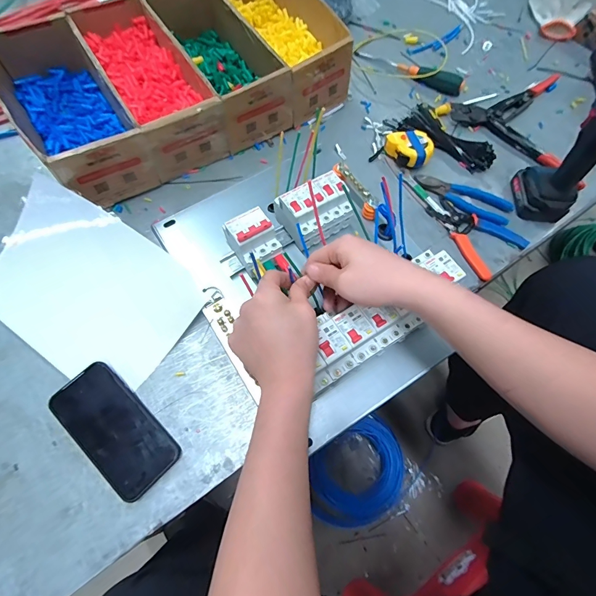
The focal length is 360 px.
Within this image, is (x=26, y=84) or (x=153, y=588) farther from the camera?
(x=26, y=84)

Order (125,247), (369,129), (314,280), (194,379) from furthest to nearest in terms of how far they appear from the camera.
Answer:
(369,129) → (125,247) → (194,379) → (314,280)

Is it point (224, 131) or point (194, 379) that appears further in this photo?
point (224, 131)

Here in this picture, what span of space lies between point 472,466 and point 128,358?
797mm

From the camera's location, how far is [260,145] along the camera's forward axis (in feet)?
2.179

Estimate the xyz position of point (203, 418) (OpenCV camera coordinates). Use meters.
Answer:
(-0.121, 0.155, 0.468)

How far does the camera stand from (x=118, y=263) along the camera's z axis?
21.16 inches

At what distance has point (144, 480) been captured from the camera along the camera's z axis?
426 mm

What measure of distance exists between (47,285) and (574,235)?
1.315 meters

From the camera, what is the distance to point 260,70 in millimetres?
667

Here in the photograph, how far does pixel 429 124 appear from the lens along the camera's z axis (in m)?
0.666

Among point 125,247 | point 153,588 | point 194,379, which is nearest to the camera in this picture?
point 153,588

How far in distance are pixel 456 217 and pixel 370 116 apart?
0.267m

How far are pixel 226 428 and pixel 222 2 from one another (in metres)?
0.730

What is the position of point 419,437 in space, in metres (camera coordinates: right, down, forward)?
(0.297, 0.339, 0.888)

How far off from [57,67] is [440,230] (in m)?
0.733

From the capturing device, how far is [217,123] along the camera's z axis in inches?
22.57

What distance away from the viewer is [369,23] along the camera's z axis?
0.854m

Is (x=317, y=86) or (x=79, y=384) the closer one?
(x=79, y=384)

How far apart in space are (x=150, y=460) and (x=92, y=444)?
7.1cm

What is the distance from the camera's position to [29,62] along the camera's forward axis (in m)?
0.628

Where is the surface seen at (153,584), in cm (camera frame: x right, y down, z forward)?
(-12.6, 25.1, 31.9)

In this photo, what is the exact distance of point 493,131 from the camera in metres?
0.709
